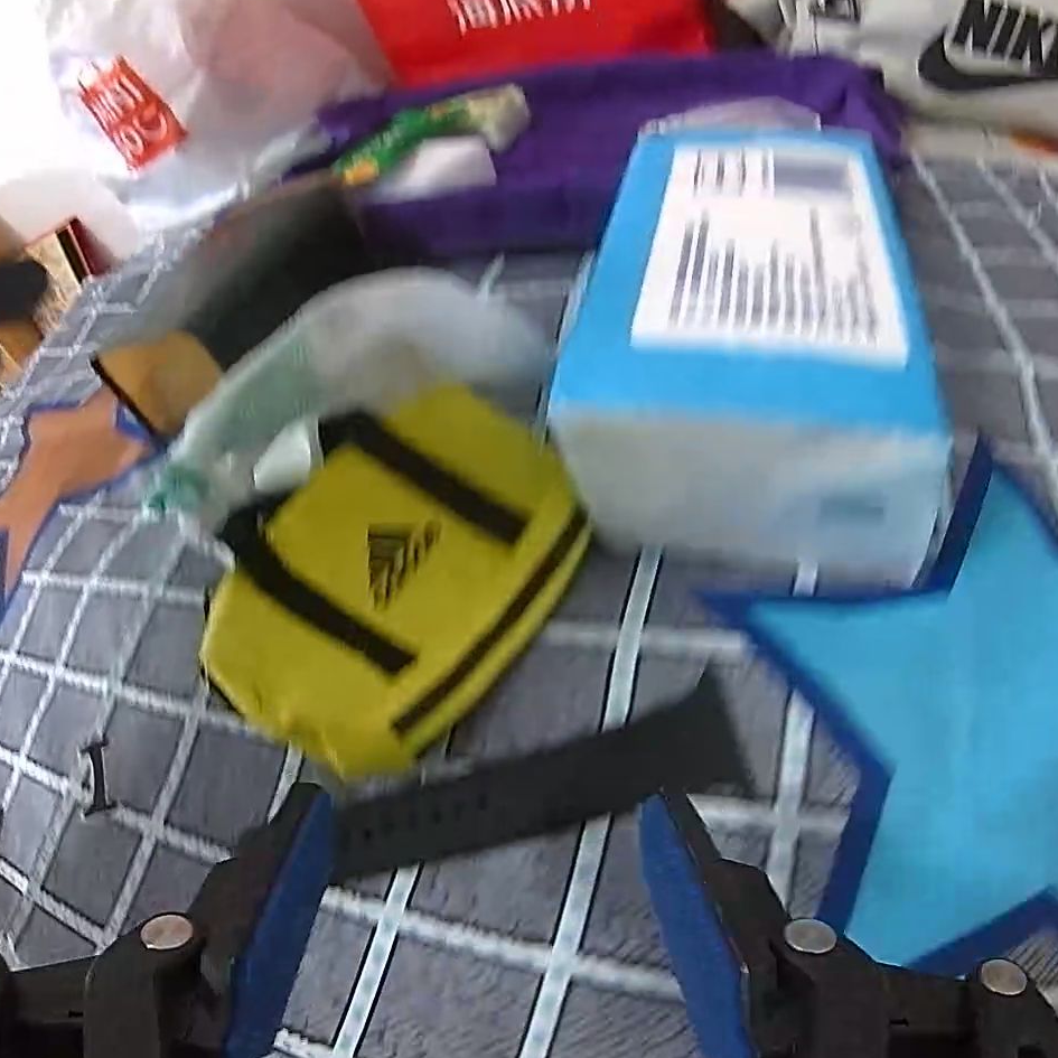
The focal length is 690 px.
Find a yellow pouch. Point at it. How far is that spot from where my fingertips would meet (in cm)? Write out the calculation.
Where the fingertips would meet: at (491, 814), depth ≈ 12.9 cm
Yellow pouch: at (393, 587), depth ≈ 17.7 cm
Forward = object depth - fingertip depth = 17.7 - 12.9 = 4.8 cm
Right of the fingertips ≈ -2.5 cm
Down from the fingertips ≈ -4.6 cm
Distance = sqrt(forward^2 + right^2 + down^2) = sqrt(4.8^2 + (-2.5)^2 + (-4.6)^2) = 7.1 cm
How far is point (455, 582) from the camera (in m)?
0.177
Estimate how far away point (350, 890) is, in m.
0.161
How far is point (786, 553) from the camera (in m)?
0.162
